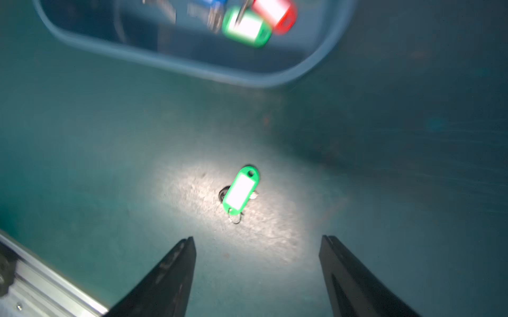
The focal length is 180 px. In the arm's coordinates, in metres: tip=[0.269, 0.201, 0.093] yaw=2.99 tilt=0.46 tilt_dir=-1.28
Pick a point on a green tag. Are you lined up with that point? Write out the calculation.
Green tag: at (242, 188)
Spot straight below the gripper: (276, 201)
Error right in the picture ≈ -0.034 m
Error up in the picture ≈ 0.012 m
Picture right, in the arm's axes = (cos(yaw), sin(yaw)) = (cos(2.99), sin(2.99)) = (-0.989, 0.151)
Picture up, in the arm's axes = (-sin(yaw), cos(yaw)) = (-0.151, -0.989)
Move = error right × picture right + error up × picture up = -0.034 × (-0.989, 0.151) + 0.012 × (-0.151, -0.989) = (0.032, -0.017) m
New position = tip + move = (0.269, 0.201) + (0.032, -0.017) = (0.301, 0.184) m
Length of the move = √(0.032² + (-0.017)²) = 0.036 m
Lined up (within 0.02 m)? 0.036 ≥ 0.02, so no
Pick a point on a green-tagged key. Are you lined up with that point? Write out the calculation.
Green-tagged key: at (251, 31)
Spot straight below the gripper: (276, 201)
Error right in the picture ≈ -0.026 m
Error up in the picture ≈ 0.155 m
Picture right, in the arm's axes = (cos(yaw), sin(yaw)) = (cos(2.99), sin(2.99)) = (-0.989, 0.151)
Picture up, in the arm's axes = (-sin(yaw), cos(yaw)) = (-0.151, -0.989)
Move = error right × picture right + error up × picture up = -0.026 × (-0.989, 0.151) + 0.155 × (-0.151, -0.989) = (0.002, -0.157) m
New position = tip + move = (0.269, 0.201) + (0.002, -0.157) = (0.271, 0.044) m
Length of the move = √(0.002² + (-0.157)²) = 0.157 m
Lined up (within 0.02 m)? 0.157 ≥ 0.02, so no
